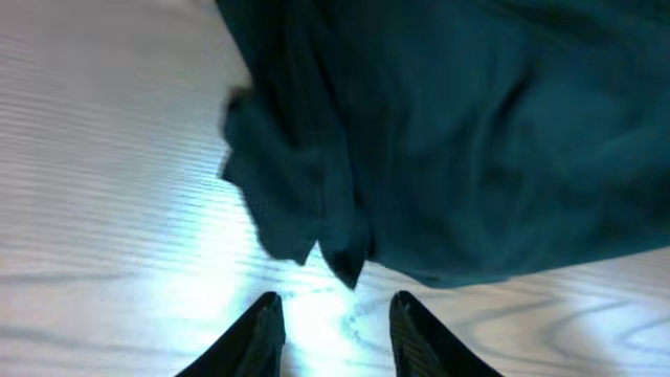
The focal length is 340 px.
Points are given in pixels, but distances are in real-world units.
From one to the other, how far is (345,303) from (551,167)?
0.639 feet

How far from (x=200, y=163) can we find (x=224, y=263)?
0.248 ft

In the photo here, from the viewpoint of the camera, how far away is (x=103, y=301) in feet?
0.790

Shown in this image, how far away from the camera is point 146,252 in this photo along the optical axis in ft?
0.771

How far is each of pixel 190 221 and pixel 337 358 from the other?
173 millimetres

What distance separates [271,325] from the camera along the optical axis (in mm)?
84

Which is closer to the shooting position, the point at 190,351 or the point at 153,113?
the point at 153,113

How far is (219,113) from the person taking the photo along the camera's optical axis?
21.5 cm

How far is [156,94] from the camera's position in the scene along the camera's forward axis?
0.205 meters

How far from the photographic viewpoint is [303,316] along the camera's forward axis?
0.276m

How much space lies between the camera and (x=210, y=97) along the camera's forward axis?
8.32 inches

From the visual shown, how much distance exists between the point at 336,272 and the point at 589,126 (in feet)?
0.731

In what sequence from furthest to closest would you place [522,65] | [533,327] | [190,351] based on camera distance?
[533,327] → [190,351] → [522,65]

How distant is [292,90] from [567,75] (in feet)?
0.637

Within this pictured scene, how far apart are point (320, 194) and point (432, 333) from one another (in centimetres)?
16.5

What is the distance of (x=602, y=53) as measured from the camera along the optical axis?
237 millimetres

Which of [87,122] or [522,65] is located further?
[522,65]

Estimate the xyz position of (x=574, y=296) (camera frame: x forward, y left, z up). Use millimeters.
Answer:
(322, -226, -103)

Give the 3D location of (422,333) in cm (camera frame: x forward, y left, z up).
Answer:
(6.7, -1.7, -2.8)

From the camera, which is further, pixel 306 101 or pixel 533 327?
pixel 533 327

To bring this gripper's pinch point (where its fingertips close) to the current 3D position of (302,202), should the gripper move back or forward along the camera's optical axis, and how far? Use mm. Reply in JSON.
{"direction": "forward", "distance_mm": 132}

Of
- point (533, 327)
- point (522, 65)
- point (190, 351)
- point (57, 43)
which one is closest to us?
point (57, 43)

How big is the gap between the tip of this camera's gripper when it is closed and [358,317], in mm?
205

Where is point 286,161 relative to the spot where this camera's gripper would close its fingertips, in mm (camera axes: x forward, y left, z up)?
(124, 32, 51)

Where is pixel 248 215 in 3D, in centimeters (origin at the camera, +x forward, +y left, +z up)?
(24.0, 6.3, -1.8)

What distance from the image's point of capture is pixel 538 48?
23.0 cm

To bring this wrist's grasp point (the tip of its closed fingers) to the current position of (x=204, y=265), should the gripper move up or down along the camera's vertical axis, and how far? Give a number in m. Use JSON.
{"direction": "down", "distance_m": 0.022}
